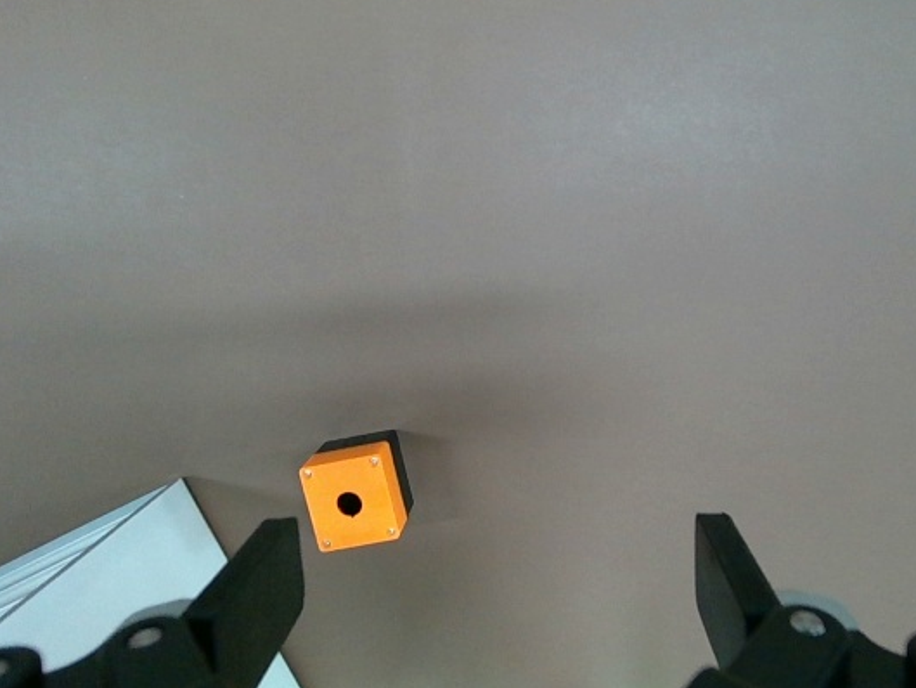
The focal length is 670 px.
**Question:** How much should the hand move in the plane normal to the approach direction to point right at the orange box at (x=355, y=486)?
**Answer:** 0.143 m left / 0.158 m down

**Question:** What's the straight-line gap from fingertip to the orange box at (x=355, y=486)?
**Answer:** approx. 0.442 m

